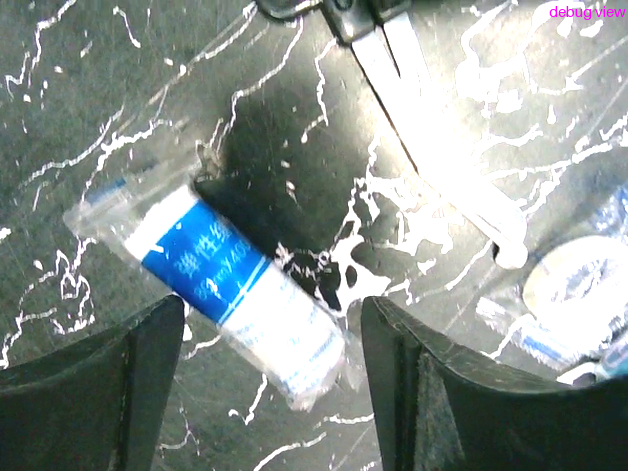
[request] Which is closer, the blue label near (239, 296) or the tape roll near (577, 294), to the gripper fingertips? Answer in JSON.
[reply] {"estimate": "blue label"}
